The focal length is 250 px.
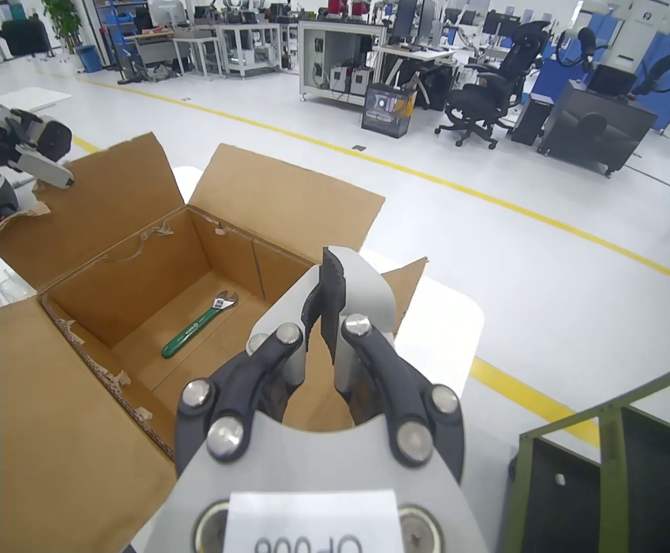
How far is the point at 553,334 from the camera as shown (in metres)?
1.145

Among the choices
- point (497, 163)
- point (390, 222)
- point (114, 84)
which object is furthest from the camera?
point (114, 84)

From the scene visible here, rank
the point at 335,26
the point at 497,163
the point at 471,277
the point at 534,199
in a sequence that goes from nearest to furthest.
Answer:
the point at 471,277, the point at 534,199, the point at 497,163, the point at 335,26

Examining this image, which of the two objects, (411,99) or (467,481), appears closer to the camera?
(467,481)

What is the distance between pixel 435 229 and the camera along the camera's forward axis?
162.9cm

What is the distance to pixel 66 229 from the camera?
0.291 m

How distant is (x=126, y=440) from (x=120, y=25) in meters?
6.659

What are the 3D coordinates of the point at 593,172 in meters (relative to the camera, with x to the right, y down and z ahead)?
(2.855, -1.039, 2.410)

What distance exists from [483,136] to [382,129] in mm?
1104

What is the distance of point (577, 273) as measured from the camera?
142.1 centimetres

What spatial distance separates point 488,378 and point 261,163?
3.823ft

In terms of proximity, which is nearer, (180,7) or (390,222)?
(390,222)

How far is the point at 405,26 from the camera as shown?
231.4cm

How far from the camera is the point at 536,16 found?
11.750 ft

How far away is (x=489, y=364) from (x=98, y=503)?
1.258m

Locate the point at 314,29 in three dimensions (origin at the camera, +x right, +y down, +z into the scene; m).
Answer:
(-0.130, -2.830, 2.786)

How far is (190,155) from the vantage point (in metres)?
2.187

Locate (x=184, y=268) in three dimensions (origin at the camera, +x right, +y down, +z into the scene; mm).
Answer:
(-264, -2, 465)

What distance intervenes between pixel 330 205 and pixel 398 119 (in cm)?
273.5

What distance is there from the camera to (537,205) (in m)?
1.893

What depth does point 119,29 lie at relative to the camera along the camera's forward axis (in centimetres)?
382.4

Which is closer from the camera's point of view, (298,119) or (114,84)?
(298,119)

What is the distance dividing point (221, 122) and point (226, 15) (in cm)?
260.1
